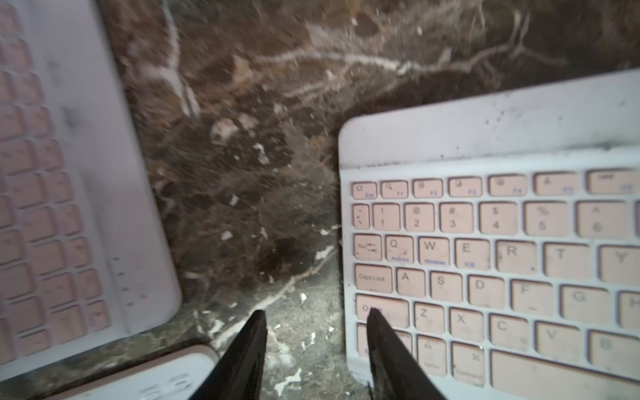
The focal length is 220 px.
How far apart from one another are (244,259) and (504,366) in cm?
13.5

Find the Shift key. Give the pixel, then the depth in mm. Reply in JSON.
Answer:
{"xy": [395, 308], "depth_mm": 116}

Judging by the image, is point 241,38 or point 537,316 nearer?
point 537,316

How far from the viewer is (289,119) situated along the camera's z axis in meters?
0.139

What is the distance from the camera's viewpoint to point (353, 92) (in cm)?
14.5

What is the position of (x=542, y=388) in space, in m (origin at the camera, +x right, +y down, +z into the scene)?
(0.094, 0.075, 0.093)

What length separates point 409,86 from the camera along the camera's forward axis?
0.151 meters

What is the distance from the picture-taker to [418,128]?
113 millimetres

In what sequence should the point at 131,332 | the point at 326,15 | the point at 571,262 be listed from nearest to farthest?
the point at 571,262 < the point at 131,332 < the point at 326,15

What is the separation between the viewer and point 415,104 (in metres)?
0.151

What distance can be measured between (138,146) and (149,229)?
1.75 inches

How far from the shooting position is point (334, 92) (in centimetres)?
14.3

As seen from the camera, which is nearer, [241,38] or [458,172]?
[458,172]

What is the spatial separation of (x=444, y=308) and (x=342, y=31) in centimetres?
15.9

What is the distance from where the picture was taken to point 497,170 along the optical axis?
3.85 inches

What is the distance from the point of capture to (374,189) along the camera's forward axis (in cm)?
12.0

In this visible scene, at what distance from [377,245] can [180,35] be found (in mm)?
157

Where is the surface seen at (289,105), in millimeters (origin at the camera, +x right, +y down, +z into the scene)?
(-16, -52, 139)
